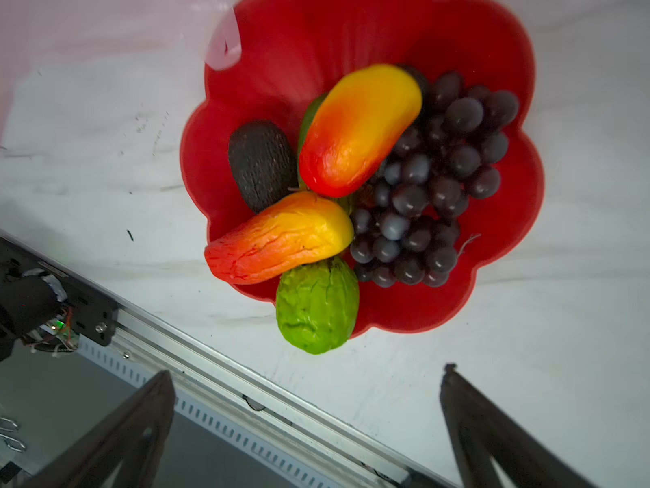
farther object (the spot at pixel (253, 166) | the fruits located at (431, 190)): the spot at pixel (253, 166)
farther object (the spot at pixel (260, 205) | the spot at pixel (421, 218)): the spot at pixel (260, 205)
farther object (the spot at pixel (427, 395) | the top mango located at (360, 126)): the spot at pixel (427, 395)
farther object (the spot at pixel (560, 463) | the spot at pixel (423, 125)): the spot at pixel (423, 125)
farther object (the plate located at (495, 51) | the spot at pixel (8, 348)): the spot at pixel (8, 348)
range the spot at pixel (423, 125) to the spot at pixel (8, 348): 46.7 cm
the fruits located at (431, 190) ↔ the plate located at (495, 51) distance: 9.0 cm
